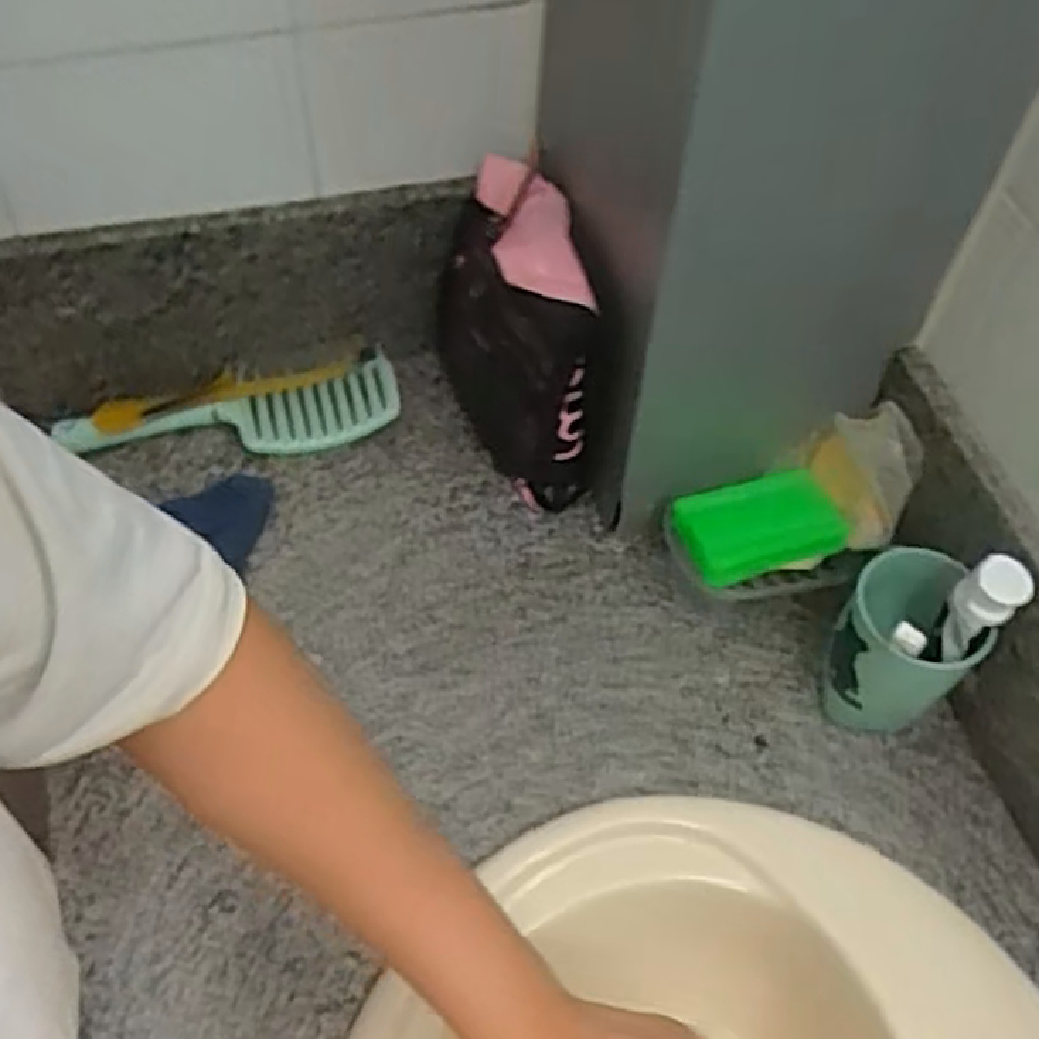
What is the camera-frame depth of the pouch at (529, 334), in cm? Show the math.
Edges: (527, 162), (527, 502)
Real size across the view ≈ 24.5 cm
Size in the image = 502 − 162 = 340 px
Focal length ≈ 1050 px
Depth = focal length × real size ÷ size in the image = 1050 × 24.5 ÷ 340 = 75.7 cm
